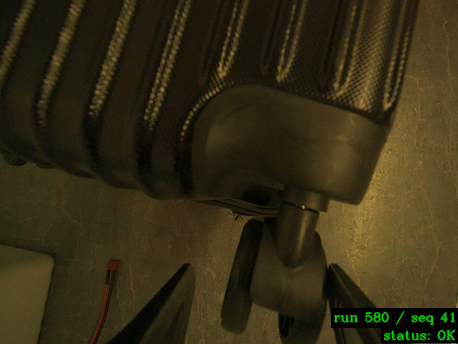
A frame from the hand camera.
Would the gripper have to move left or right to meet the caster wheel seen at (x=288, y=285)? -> Right.
